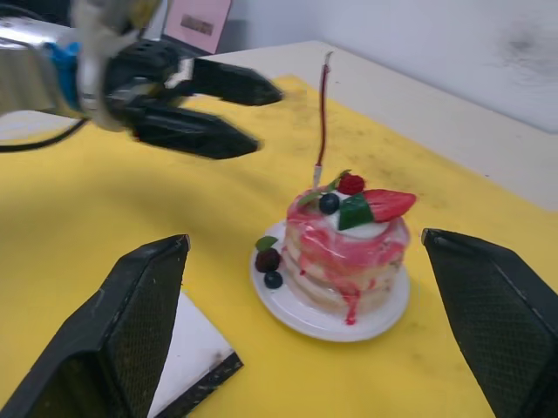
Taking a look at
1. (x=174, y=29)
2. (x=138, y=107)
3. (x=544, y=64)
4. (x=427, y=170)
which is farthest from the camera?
(x=174, y=29)

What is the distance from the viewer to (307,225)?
0.220 metres

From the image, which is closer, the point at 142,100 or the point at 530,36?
the point at 142,100

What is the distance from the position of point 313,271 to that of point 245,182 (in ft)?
0.522

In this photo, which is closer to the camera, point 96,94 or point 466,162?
point 96,94

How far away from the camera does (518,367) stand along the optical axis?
6.4 centimetres

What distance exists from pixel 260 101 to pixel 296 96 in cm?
29.3

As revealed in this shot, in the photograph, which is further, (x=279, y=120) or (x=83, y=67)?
(x=279, y=120)

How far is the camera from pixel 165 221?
29.9 centimetres

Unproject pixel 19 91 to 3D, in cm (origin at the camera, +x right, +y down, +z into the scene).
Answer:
(-17.8, -8.1, 22.3)

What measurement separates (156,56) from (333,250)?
0.557 ft

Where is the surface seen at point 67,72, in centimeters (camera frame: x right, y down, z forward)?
(-14.0, -9.1, 21.5)

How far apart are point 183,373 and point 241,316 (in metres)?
0.053

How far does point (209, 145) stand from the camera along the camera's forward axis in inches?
7.92

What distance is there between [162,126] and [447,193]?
0.313 m

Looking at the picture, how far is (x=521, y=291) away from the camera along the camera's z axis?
0.211 ft

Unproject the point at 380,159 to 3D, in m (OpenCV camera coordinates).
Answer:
(0.121, -0.063, 0.413)

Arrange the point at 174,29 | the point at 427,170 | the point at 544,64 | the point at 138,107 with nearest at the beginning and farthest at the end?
the point at 138,107 → the point at 427,170 → the point at 544,64 → the point at 174,29

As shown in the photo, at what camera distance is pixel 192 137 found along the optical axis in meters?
0.197

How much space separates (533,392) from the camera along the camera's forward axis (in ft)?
0.200

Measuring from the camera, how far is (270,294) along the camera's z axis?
24.3 centimetres

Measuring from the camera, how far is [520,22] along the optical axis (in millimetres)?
533

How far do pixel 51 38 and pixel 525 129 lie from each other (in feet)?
2.127
